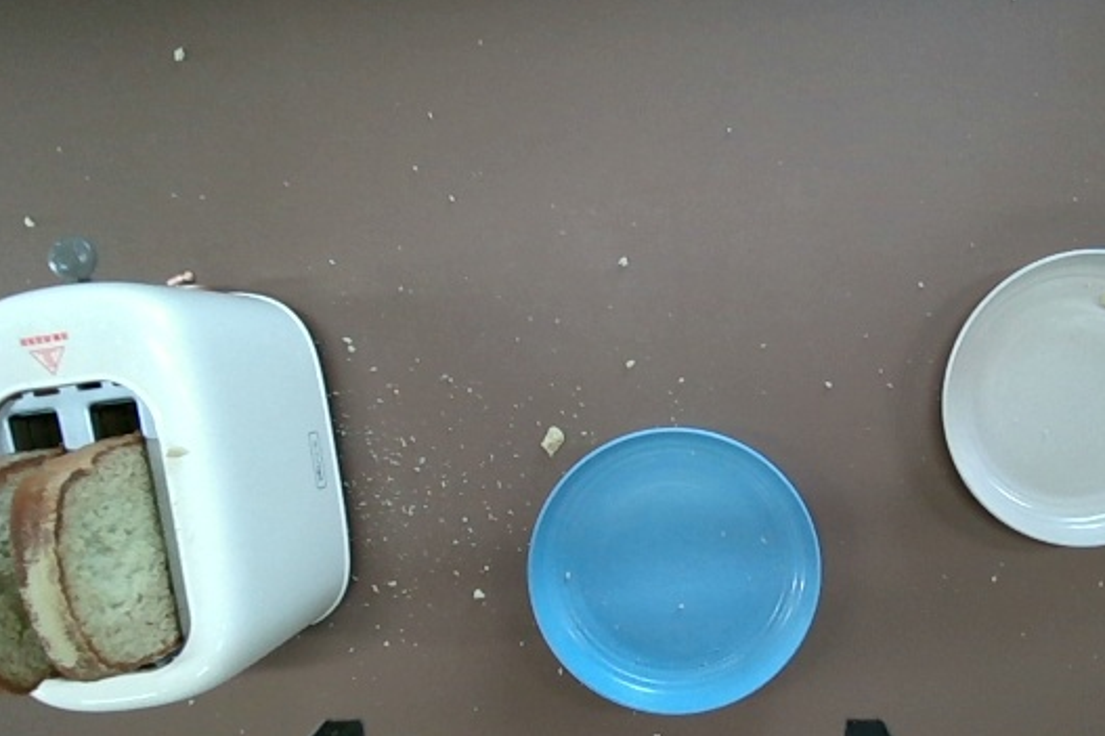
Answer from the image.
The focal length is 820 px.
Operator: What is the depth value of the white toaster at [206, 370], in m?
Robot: 0.419 metres.
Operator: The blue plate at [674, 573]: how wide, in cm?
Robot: Close to 19.7 centimetres.
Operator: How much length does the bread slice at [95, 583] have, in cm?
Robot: 10.2 centimetres end to end.
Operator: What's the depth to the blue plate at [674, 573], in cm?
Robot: Its depth is about 56.7 centimetres.
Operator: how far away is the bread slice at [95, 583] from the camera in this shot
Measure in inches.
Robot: Approximately 14.3 inches.
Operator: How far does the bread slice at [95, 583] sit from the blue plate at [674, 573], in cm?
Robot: ~33.5 centimetres
